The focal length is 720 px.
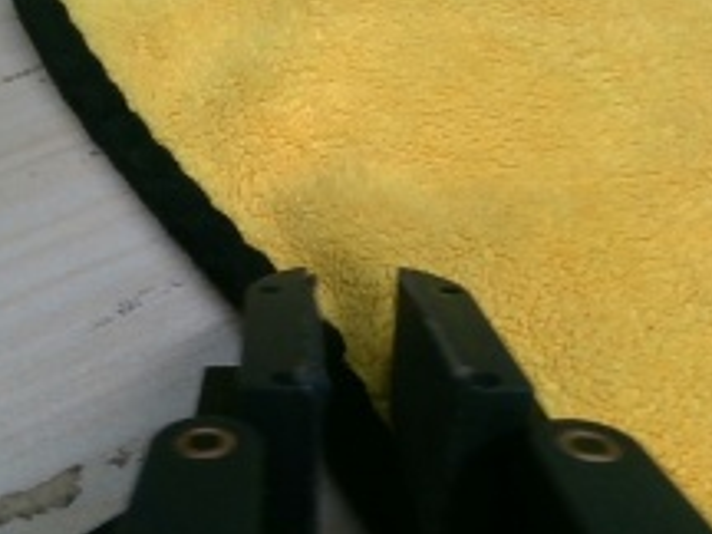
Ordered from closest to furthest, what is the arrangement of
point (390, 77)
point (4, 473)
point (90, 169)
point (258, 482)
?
point (258, 482), point (4, 473), point (90, 169), point (390, 77)

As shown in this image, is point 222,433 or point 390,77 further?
point 390,77

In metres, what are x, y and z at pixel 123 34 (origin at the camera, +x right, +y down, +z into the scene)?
(-0.049, -0.049, 0.148)

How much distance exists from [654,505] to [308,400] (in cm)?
3.3

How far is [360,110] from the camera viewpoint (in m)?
0.145

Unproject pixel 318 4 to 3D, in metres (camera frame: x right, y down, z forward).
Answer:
(-0.009, -0.058, 0.160)

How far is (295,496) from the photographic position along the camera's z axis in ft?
0.246

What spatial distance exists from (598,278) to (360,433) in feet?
0.201

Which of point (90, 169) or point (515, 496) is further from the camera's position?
point (90, 169)

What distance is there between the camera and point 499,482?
0.077 meters

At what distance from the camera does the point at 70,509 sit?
0.320ft

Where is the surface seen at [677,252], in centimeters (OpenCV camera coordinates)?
(5.9, -0.3, 13.7)

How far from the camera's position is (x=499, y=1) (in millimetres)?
169

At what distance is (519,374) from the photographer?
0.256 ft

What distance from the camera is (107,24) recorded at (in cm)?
14.9

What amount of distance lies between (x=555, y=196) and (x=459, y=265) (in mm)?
26

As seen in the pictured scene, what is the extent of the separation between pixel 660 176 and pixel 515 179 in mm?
30

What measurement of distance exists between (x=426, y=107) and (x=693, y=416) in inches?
2.95

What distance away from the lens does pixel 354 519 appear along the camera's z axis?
3.59 inches

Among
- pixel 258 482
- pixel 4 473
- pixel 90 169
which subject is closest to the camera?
pixel 258 482

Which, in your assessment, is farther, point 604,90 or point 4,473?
point 604,90

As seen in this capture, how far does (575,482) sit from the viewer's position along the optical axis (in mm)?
66

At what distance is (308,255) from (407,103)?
4.2 centimetres
